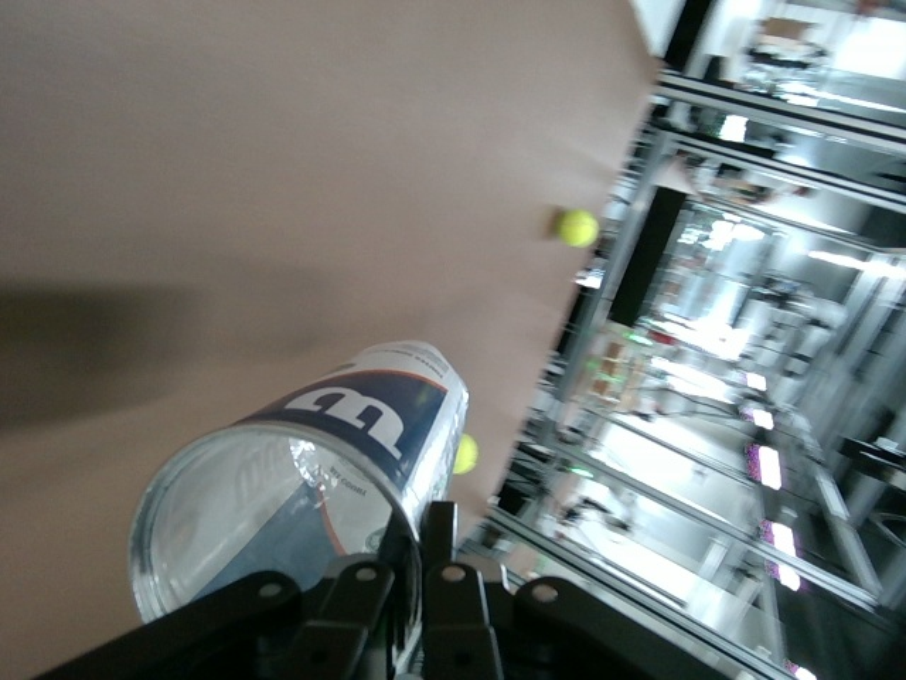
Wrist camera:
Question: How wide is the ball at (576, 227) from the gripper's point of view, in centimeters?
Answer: 7.1 cm

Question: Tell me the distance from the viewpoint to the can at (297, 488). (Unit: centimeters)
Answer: 18.9 cm

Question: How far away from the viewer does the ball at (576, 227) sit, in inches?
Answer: 38.8 in

